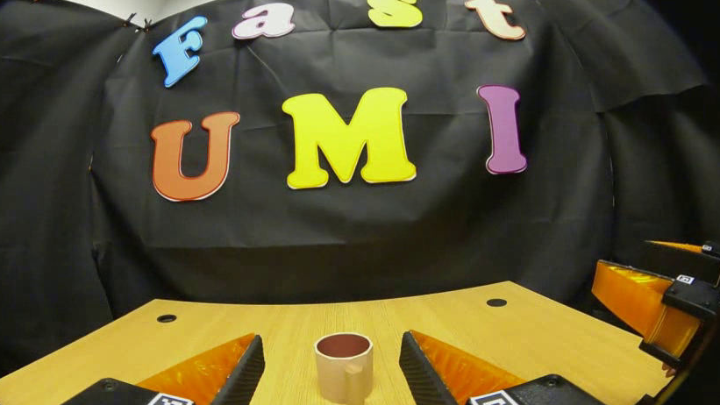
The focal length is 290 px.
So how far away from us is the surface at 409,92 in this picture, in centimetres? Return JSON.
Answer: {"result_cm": 74.6}
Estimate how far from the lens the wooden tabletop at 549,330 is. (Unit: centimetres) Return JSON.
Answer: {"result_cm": 39.6}
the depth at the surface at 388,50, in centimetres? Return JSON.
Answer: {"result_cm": 75.4}
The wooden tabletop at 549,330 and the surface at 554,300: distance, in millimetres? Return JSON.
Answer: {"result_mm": 352}
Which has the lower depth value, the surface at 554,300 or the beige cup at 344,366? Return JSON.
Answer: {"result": "beige cup at 344,366"}
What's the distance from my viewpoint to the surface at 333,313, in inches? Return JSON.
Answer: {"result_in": 23.9}
